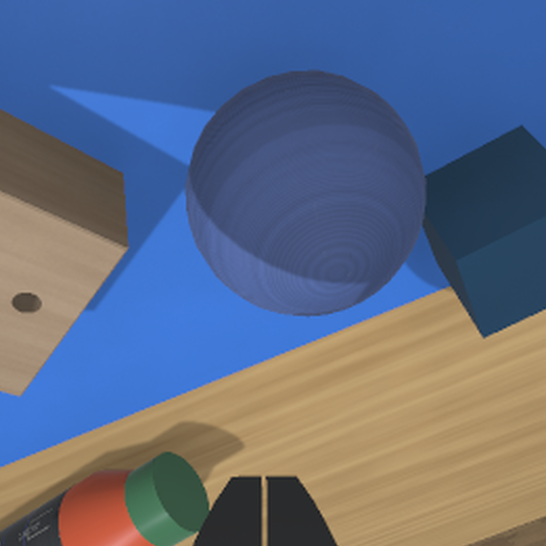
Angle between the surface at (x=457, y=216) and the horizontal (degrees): 90
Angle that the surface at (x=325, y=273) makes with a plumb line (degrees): 83
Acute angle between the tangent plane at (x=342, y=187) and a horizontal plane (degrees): 36
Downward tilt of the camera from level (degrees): 48
